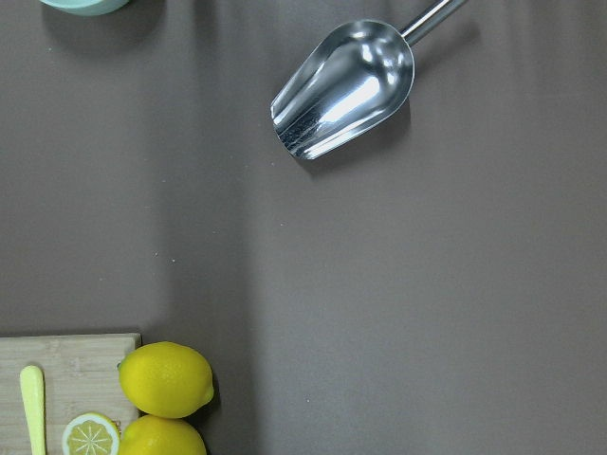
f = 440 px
[request] Would you say pixel (84, 151) sits under 0.3 m away from the camera?
[reply] No.
[request] Would you say pixel (42, 363) sits under 0.22 m away from the camera?
[reply] No.
[request] Would you say pixel (223, 64) sits under 0.24 m away from the camera?
[reply] No.
